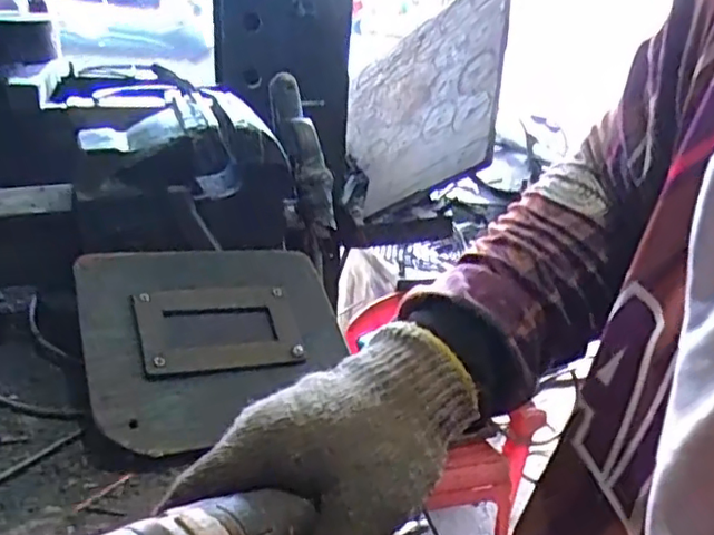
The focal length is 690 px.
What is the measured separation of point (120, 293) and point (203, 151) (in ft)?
0.457

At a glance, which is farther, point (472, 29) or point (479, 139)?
point (472, 29)

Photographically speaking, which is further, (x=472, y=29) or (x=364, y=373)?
(x=472, y=29)

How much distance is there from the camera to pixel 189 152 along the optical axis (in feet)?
1.945

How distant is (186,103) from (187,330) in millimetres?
220

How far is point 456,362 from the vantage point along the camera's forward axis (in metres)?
0.322

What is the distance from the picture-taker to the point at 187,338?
558 millimetres

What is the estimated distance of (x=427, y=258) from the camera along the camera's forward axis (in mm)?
1772

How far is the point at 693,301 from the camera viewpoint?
21.7 centimetres

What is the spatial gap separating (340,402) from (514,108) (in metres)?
1.299

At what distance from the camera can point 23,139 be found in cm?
117.3

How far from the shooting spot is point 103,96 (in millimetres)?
1214

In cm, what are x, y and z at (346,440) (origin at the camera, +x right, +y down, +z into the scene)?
(-0.4, 7.2, 28.7)

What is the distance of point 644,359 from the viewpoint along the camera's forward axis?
268mm

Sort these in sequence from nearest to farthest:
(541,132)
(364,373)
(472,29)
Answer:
(364,373) < (472,29) < (541,132)

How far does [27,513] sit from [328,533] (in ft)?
0.934

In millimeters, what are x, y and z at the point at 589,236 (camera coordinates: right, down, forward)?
(126, -17, 374)

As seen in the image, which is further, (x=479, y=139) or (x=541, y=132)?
(x=541, y=132)

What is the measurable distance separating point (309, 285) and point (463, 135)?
1.973 feet

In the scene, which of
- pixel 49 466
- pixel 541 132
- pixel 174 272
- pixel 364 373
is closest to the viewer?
pixel 364 373

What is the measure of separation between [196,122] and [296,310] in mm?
186

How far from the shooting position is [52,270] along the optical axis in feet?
1.973

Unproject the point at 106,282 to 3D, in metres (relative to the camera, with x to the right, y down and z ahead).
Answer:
(-0.206, 0.012, 0.567)
